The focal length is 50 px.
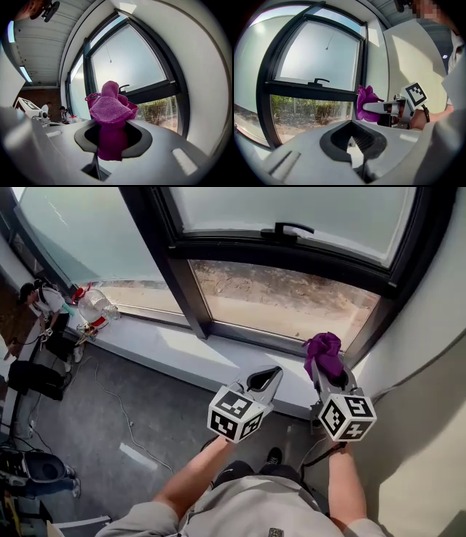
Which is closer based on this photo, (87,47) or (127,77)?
(127,77)

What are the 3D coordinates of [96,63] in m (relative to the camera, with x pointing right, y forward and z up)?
(-0.290, 0.747, 0.410)

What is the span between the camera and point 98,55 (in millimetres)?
715

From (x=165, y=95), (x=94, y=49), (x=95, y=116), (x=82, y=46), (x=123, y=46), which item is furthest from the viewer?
(x=82, y=46)

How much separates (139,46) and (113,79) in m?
0.41

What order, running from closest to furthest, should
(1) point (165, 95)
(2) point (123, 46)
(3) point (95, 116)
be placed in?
(3) point (95, 116)
(1) point (165, 95)
(2) point (123, 46)

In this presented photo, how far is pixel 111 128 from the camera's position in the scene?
6.2 centimetres

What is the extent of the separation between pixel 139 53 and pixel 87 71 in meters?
0.75

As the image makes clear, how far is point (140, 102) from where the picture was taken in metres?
0.39

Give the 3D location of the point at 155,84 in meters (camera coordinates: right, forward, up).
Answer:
(0.268, 0.323, 0.040)

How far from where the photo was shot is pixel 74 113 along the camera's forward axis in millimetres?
1619

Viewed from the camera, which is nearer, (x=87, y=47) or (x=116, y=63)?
(x=116, y=63)

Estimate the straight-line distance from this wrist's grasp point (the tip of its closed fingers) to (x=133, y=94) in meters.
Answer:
0.35

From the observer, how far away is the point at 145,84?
15.74 inches

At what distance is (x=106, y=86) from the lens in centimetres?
9.5

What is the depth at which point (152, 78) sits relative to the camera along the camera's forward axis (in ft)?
1.20

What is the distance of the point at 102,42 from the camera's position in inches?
23.89

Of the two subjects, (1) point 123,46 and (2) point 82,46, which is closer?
(1) point 123,46

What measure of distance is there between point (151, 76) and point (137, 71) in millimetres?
117

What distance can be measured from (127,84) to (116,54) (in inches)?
14.67

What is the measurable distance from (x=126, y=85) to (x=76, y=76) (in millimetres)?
1465

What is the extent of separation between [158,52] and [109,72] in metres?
0.50

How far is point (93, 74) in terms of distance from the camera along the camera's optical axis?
782 millimetres

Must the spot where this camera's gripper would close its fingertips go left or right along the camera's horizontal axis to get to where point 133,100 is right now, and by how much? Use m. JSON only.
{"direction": "right", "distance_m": 0.151}

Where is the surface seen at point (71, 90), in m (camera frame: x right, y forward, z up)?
(-1.571, 1.662, 0.015)

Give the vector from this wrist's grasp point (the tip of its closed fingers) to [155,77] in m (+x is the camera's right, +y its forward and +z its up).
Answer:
(0.310, 0.242, 0.151)

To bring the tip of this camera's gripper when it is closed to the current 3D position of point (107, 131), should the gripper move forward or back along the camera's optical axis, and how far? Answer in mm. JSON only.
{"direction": "back", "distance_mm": 43}
